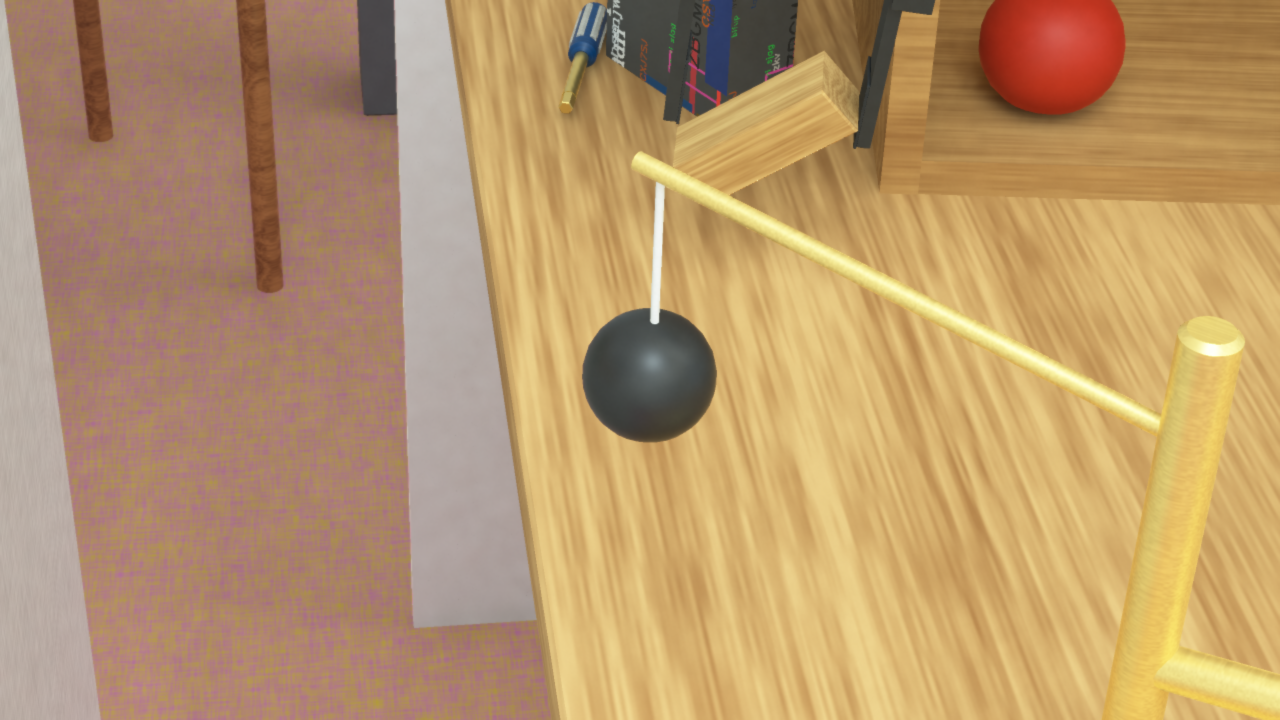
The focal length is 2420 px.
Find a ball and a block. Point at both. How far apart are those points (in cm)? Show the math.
Ball: at (649, 375), depth ≈ 69.3 cm
Block: at (769, 126), depth ≈ 95.1 cm
Gap across the image ≈ 10.8 cm
Depth gap = 95.1 - 69.3 = 25.8 cm
Total distance = sqrt(gap across the image^2 + depth gap^2) = sqrt(10.8^2 + 25.8^2) = 28.0 cm
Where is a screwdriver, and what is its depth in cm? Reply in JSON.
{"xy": [583, 49], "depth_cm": 116.3}
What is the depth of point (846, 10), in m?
1.23
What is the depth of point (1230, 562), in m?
0.88
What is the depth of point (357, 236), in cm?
263.8
